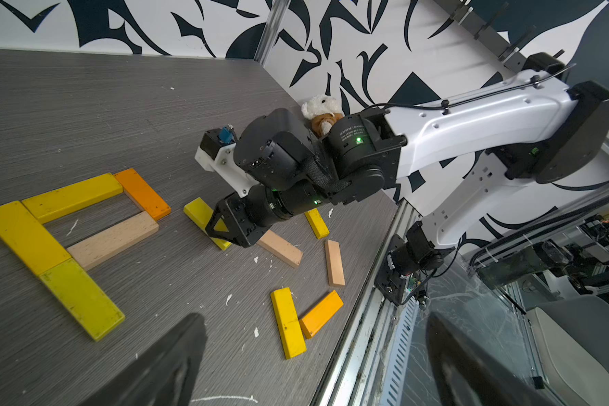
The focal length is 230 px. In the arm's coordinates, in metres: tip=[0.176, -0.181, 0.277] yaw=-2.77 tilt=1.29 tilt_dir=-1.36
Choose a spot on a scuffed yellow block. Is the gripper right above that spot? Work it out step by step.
Scuffed yellow block: pixel (293, 343)
Going straight down, the gripper lands at: (196, 399)
Gap right in the image ≈ 0.114 m
Gap up in the image ≈ 0.063 m
Image right, in the arm's axes = (cos(yaw), sin(yaw)) = (cos(-2.77), sin(-2.77)) = (-0.932, -0.363)
Image up, in the arm's axes = (-sin(yaw), cos(yaw)) = (0.363, -0.932)
Move = gap right · image right + gap up · image up = 0.114 · (-0.932, -0.363) + 0.063 · (0.363, -0.932) = (-0.083, -0.100) m
Goal = tip + move = (0.176, -0.181) + (-0.083, -0.100) = (0.093, -0.281) m
Distance to move = √((-0.083)² + (-0.100)²) = 0.130 m
Lined up (within 0.02 m)? 0.130 ≥ 0.02, so no
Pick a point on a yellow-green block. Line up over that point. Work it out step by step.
Yellow-green block: pixel (72, 286)
Going straight down, the gripper lands at: (196, 399)
Gap right in the image ≈ -0.158 m
Gap up in the image ≈ 0.079 m
Image right, in the arm's axes = (cos(yaw), sin(yaw)) = (cos(-2.77), sin(-2.77)) = (-0.932, -0.363)
Image up, in the arm's axes = (-sin(yaw), cos(yaw)) = (0.363, -0.932)
Move = gap right · image right + gap up · image up = -0.158 · (-0.932, -0.363) + 0.079 · (0.363, -0.932) = (0.176, -0.016) m
Goal = tip + move = (0.176, -0.181) + (0.176, -0.016) = (0.352, -0.197) m
Distance to move = √(0.176² + (-0.016)²) = 0.177 m
Lined up to begin with (within 0.02 m)? 0.177 ≥ 0.02, so no
